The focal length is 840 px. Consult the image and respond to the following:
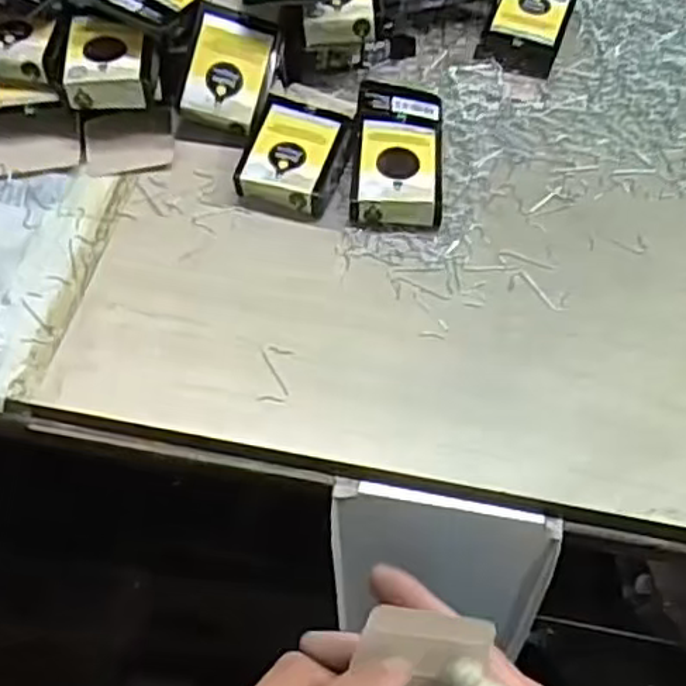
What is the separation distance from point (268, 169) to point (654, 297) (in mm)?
241

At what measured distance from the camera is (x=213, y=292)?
19.15 inches

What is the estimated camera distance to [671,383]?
0.455m

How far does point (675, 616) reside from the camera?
0.869 m

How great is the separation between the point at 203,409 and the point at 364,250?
0.457 feet

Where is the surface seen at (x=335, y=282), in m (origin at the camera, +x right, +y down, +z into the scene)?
(-0.004, -0.035, 0.493)

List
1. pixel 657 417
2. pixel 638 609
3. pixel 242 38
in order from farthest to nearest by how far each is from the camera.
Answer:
pixel 638 609, pixel 242 38, pixel 657 417

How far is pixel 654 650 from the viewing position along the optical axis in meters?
0.947

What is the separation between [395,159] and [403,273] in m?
0.072

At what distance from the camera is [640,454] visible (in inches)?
17.01

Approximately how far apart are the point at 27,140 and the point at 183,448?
0.765 feet

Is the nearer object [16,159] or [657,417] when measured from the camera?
[657,417]

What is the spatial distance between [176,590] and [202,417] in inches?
19.74

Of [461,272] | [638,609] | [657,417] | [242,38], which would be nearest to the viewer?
[657,417]

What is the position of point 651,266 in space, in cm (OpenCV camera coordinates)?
(18.5, -4.5, 50.2)

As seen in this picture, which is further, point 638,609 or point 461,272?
point 638,609

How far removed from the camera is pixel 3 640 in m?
0.820

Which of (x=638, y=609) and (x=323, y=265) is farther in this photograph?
(x=638, y=609)

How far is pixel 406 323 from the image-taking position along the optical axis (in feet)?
1.573

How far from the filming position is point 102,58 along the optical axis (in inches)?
21.08

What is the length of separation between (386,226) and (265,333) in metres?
0.104

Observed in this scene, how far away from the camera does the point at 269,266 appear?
497 millimetres

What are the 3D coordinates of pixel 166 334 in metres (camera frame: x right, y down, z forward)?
(-0.097, -0.004, 0.470)
